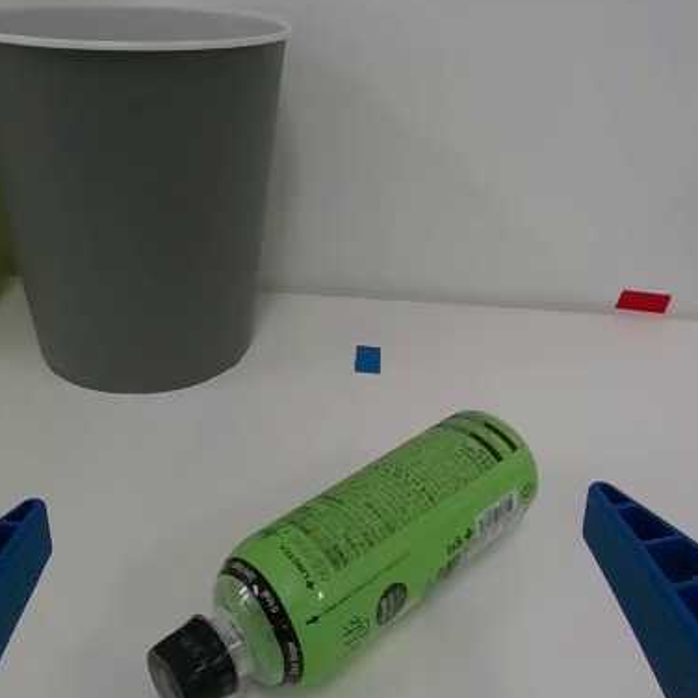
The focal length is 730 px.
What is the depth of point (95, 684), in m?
0.303
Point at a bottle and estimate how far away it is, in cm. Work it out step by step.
Position in the image: (362, 559)
Opposite edges: (292, 512), (386, 624)
Size in the image = sqrt((386 - 292)^2 + (624 - 512)^2) = 146 px
True size: about 6.1 cm
Depth = focal length * true size / size in the image = 730 * 6.1 / 146 = 30.5 cm
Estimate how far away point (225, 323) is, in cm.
50.6
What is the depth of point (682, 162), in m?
0.583
